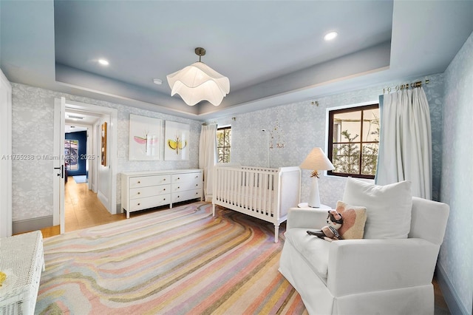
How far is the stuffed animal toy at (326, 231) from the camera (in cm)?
139.4
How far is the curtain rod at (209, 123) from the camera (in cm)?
429.5
